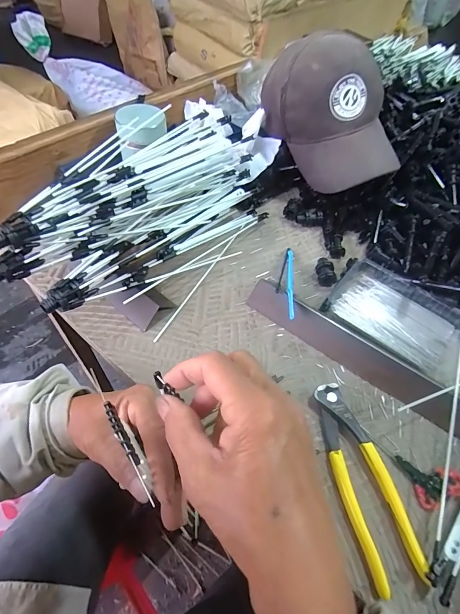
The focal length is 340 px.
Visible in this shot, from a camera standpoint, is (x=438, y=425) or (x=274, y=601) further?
(x=438, y=425)

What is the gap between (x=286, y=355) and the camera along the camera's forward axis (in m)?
0.38

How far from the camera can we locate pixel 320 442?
1.069 feet

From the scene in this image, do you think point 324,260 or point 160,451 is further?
point 324,260

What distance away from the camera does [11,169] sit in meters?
0.41

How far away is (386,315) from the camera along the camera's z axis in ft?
1.38

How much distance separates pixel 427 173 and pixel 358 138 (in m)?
0.12

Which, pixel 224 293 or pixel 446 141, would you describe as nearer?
pixel 224 293

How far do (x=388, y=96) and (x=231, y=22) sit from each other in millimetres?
1904

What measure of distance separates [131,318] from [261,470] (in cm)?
28.2

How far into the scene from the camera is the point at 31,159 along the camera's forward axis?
1.388 feet

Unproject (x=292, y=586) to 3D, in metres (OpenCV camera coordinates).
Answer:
(0.026, 0.113, 0.139)

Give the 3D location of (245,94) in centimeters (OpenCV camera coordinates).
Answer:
(2.9, -40.1, 64.7)

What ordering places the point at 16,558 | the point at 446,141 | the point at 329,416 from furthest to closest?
the point at 446,141 → the point at 16,558 → the point at 329,416

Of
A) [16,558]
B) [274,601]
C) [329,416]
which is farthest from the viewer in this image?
[16,558]

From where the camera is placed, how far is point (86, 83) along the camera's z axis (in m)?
1.97

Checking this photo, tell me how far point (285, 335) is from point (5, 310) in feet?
4.57

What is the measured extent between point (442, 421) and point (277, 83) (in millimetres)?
494

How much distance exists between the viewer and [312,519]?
5.82 inches

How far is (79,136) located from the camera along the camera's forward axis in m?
0.46

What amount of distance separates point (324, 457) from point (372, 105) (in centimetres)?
47.4

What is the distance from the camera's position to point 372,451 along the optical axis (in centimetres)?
31.0

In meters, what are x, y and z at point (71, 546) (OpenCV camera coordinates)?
(-0.208, 0.313, 0.449)
